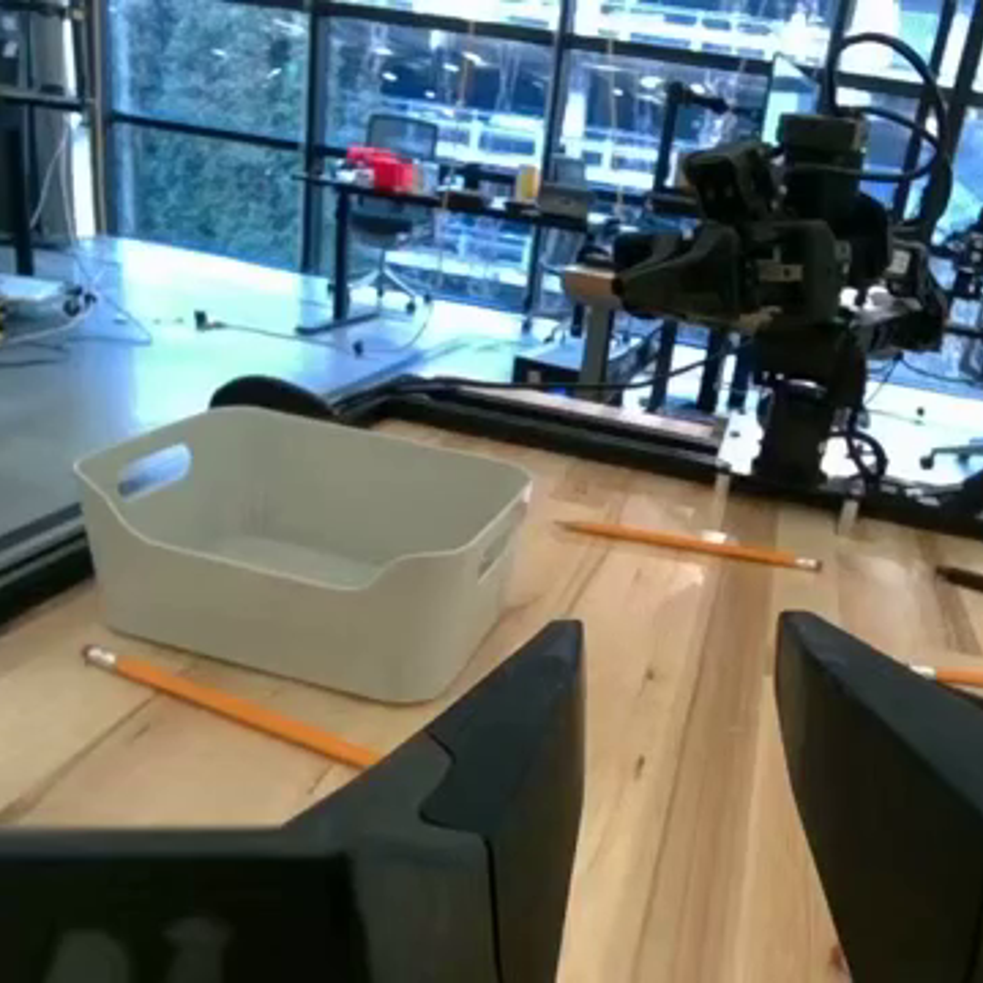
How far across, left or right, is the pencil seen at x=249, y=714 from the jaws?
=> Left 159mm
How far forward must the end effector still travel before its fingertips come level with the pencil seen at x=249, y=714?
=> 227mm
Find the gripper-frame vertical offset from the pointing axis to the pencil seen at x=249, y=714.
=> Down 159mm
